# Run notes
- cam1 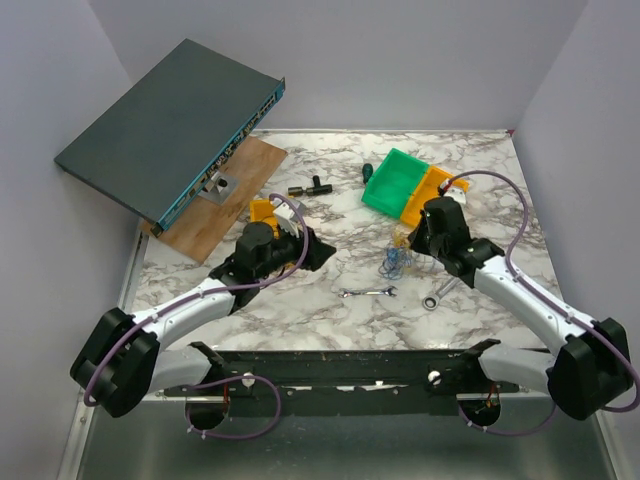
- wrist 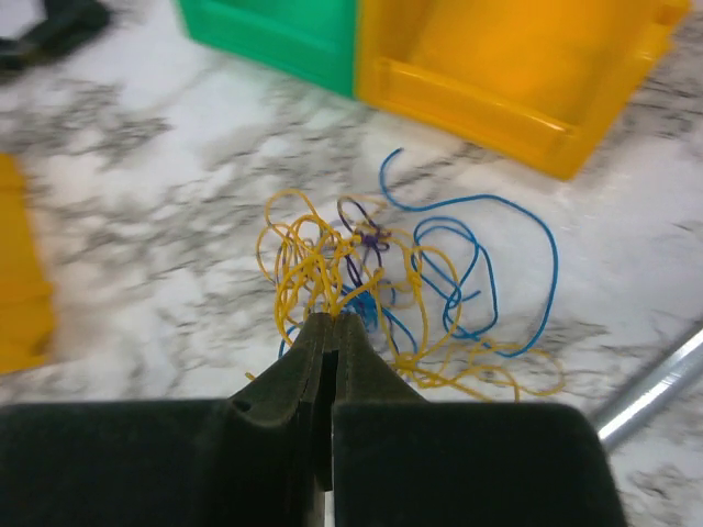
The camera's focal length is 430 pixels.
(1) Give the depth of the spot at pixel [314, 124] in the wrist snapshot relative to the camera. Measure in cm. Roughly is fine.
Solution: 27
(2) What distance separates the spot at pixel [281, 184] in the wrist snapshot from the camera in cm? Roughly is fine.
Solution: 28
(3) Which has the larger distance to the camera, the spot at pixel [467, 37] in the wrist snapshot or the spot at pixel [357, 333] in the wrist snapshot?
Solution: spot at pixel [467, 37] in the wrist snapshot
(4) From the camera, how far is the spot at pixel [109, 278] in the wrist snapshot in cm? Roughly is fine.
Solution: 32
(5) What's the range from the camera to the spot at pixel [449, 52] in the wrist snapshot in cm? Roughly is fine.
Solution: 24
